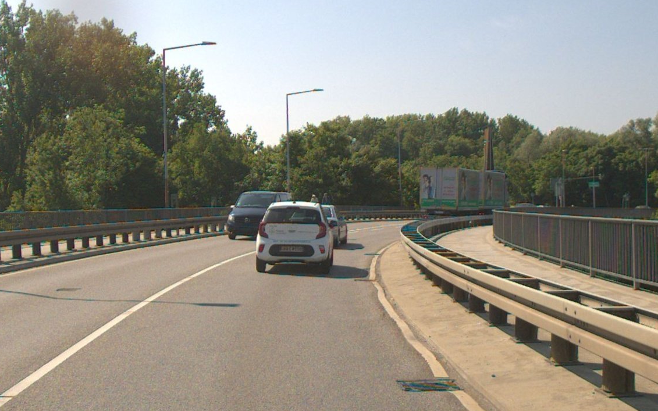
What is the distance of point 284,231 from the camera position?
19650 mm

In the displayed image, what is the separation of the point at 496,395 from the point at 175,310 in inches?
257

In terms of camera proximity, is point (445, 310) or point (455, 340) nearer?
point (455, 340)

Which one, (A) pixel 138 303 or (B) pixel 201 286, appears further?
(B) pixel 201 286

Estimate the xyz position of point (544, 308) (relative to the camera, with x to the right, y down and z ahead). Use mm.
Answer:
(1813, 831, 8099)

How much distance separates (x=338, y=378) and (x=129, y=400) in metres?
1.95

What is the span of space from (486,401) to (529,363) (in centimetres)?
128

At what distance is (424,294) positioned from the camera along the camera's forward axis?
14.6 m

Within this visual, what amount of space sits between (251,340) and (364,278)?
9166 mm

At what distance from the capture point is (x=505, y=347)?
30.2 feet

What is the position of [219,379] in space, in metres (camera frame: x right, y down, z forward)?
(-0.93, 1.41, 7.89)

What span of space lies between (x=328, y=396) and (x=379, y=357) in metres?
2.05

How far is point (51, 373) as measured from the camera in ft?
26.2

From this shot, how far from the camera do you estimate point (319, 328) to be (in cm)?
1125

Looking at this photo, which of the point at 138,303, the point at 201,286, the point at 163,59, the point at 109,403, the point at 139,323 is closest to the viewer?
the point at 109,403

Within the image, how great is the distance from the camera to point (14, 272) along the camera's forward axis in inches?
731

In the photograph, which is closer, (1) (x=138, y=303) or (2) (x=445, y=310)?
(2) (x=445, y=310)

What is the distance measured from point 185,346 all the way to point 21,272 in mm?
10428

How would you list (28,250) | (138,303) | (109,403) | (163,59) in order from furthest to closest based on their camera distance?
(163,59) > (28,250) > (138,303) > (109,403)

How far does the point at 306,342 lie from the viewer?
10081mm

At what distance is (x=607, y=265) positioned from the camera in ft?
52.3

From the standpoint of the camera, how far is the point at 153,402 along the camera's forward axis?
23.4 feet

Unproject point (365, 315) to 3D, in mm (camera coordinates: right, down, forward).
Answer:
(488, 1411, 12664)
